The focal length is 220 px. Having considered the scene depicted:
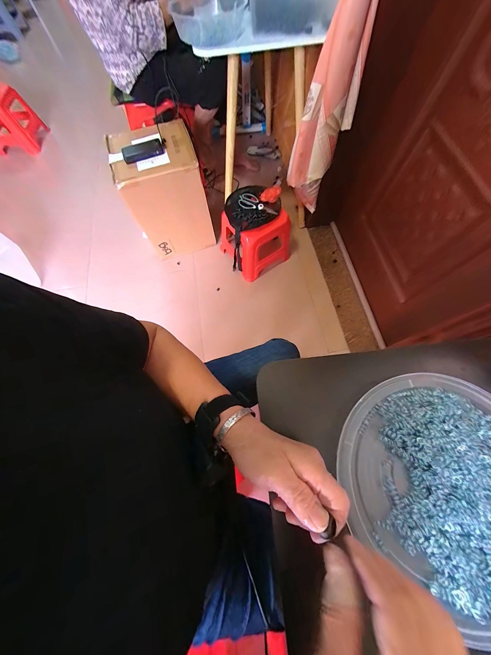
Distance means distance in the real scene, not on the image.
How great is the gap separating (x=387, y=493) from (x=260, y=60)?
2.48 m

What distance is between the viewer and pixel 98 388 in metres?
0.31

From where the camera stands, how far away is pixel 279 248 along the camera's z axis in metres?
1.15

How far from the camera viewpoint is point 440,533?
22.6 centimetres

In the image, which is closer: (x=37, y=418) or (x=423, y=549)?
(x=423, y=549)

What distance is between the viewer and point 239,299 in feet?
4.05

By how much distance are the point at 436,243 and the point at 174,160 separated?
104.6cm

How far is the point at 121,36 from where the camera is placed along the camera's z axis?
83.6 cm

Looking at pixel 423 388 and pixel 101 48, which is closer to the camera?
pixel 423 388

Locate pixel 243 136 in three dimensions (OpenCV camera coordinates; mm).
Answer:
(-16, -1480, 1684)

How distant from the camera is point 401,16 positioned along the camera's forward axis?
0.57 metres

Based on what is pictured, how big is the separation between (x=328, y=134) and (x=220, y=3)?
0.50m

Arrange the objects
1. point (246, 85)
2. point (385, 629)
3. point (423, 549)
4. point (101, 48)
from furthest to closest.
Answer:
1. point (246, 85)
2. point (101, 48)
3. point (423, 549)
4. point (385, 629)

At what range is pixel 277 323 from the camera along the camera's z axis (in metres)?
1.20

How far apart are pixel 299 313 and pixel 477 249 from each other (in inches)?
26.88

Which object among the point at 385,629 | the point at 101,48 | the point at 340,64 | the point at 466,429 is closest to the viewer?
the point at 385,629

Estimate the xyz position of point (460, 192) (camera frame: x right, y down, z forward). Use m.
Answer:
(0.606, -0.379, 0.613)

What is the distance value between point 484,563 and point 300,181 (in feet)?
4.09

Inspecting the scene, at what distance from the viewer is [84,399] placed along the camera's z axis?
0.31 meters

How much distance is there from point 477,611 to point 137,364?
17.95 inches

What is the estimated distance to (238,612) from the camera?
358mm

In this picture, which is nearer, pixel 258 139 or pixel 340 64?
pixel 340 64

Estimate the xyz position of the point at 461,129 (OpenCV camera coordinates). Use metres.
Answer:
(0.571, -0.522, 0.573)
